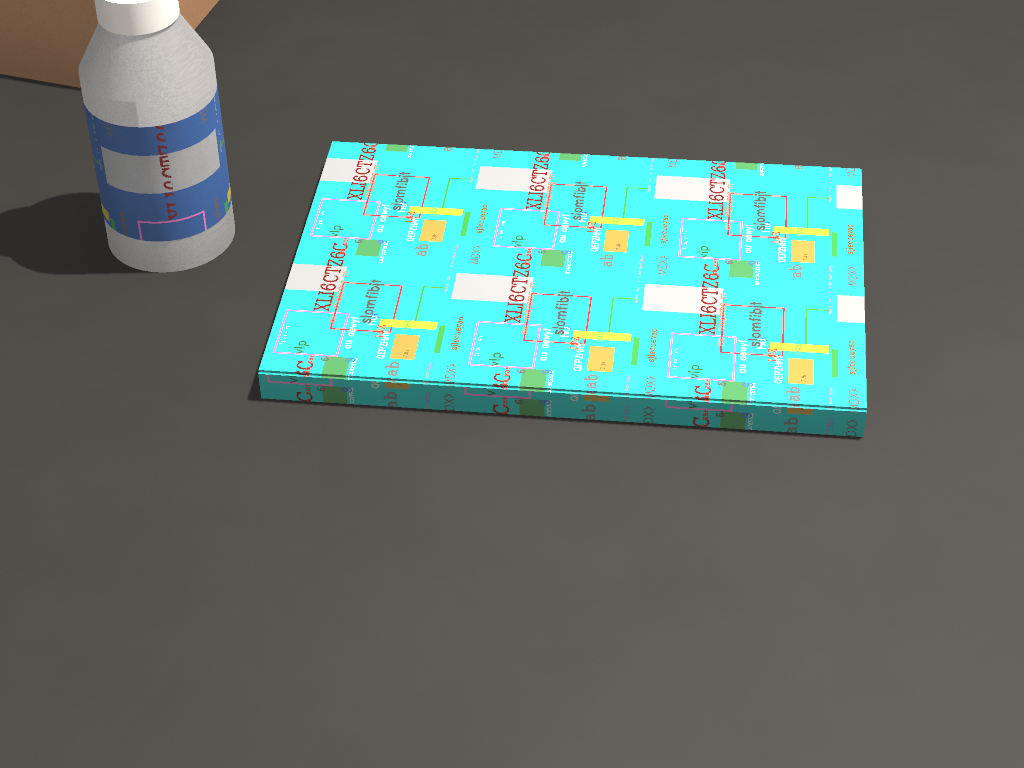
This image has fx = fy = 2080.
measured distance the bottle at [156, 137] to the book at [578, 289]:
16.6 centimeters
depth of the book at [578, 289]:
77.6 centimeters
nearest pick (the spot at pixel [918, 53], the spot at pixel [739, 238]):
the spot at pixel [739, 238]
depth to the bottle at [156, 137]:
76.9 centimeters
